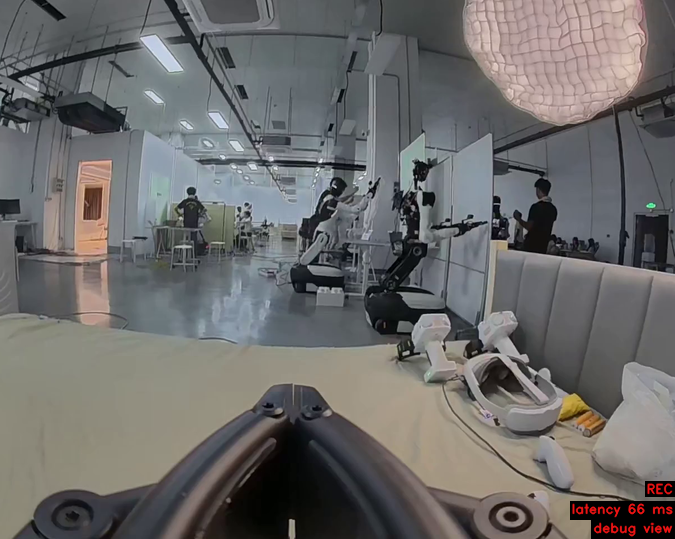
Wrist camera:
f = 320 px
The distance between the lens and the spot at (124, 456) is 0.4 m.
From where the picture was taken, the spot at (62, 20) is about 2.9 m away.
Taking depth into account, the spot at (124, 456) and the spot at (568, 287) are 1.1 m apart.
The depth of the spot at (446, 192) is 3.5 m.
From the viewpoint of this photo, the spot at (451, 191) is 3.4 m away.
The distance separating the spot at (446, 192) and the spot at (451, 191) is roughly 0.2 m.
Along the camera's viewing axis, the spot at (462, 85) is 6.2 m out.
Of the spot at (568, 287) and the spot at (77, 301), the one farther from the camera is the spot at (77, 301).
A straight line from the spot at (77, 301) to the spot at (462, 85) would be 8.2 m long.
